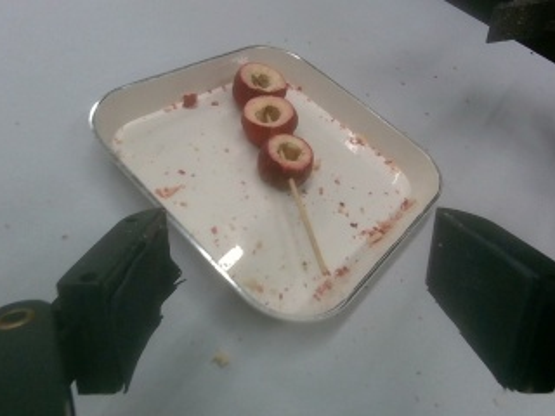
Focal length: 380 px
the fruit at pixel (269,118) real width	1.1 inches
distance camera to the thin wooden skewer	7.3 inches
the tray camera depth	7.7 inches
